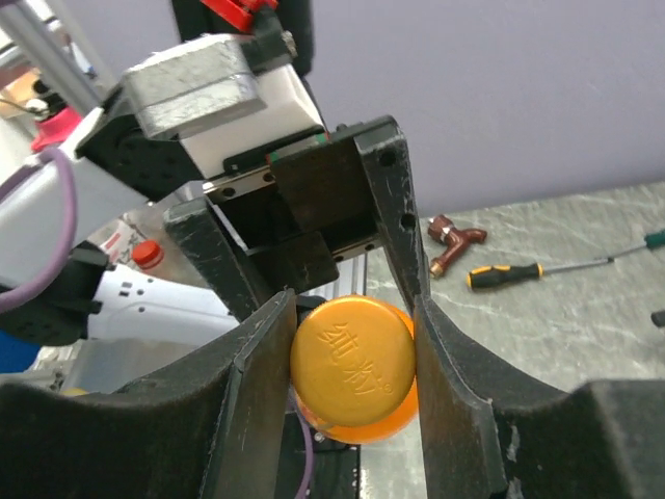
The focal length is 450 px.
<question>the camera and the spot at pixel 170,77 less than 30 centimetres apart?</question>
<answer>yes</answer>
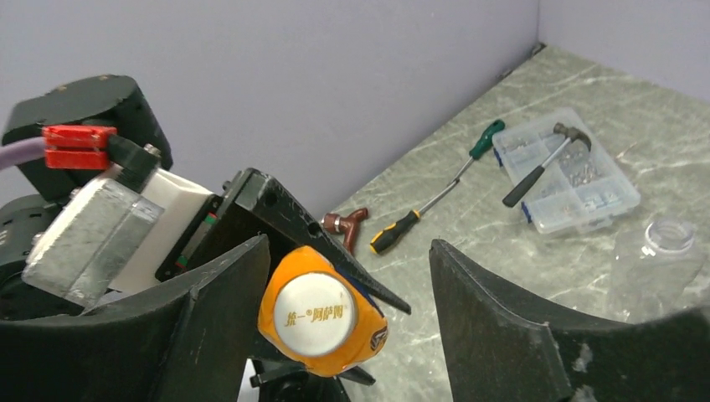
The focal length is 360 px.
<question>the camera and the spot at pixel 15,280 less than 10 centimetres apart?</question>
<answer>no</answer>
